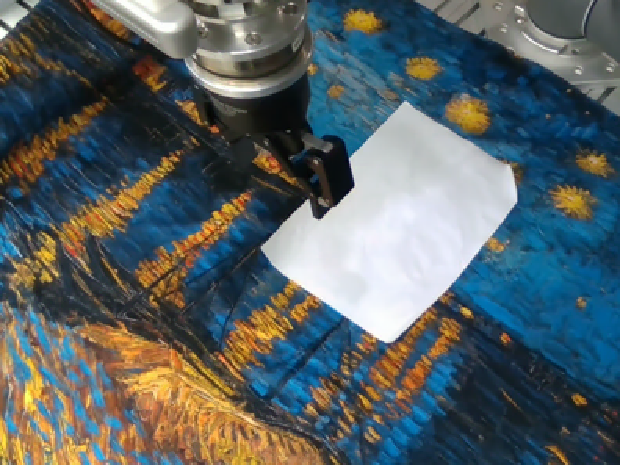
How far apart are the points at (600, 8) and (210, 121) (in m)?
0.526
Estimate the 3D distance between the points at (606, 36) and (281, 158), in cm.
52.1
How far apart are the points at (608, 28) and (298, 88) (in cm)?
52.1
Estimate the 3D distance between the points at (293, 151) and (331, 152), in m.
0.034
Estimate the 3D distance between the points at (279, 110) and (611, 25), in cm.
53.4
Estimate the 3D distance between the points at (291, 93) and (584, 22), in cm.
53.7
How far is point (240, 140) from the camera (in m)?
0.637
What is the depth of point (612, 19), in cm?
88.9
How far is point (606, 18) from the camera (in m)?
0.897
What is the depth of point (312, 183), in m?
0.588
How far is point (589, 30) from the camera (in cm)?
92.7
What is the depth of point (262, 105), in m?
0.510
